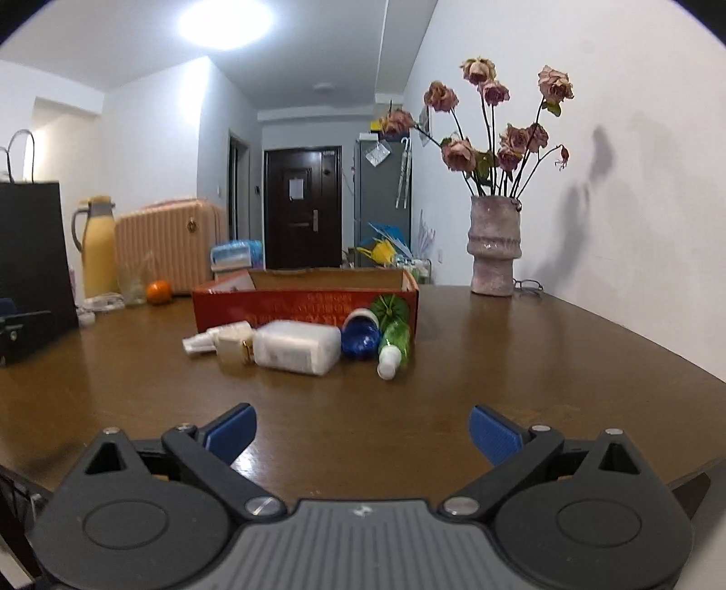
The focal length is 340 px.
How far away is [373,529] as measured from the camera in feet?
0.16

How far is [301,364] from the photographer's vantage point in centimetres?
35.2

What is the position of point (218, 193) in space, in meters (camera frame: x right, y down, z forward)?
(-1.565, -1.438, 3.152)

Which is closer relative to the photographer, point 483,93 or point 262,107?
point 483,93

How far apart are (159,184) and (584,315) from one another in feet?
11.04

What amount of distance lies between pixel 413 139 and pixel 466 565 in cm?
333.9

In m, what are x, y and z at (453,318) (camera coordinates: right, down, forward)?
(0.155, -0.017, 0.576)

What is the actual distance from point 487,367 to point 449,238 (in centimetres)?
167.0

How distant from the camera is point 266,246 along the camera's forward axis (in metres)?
4.97

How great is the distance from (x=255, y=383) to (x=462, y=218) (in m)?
1.56

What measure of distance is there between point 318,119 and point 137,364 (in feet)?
16.88

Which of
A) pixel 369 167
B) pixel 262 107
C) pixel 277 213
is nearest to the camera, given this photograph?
pixel 369 167

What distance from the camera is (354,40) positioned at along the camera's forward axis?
2262mm

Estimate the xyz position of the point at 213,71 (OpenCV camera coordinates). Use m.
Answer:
(-1.549, -2.620, 2.443)

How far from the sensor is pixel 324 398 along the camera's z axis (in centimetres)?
30.8

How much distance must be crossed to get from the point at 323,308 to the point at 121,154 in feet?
11.71

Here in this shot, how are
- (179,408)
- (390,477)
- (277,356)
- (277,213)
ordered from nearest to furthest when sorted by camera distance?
(390,477) → (179,408) → (277,356) → (277,213)

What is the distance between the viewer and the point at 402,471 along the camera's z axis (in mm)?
211

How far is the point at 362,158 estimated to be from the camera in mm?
3050

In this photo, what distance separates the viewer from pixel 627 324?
52.1cm

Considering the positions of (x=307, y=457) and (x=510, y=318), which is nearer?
(x=307, y=457)

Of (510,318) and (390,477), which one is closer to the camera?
(390,477)

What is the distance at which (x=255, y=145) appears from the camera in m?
4.23
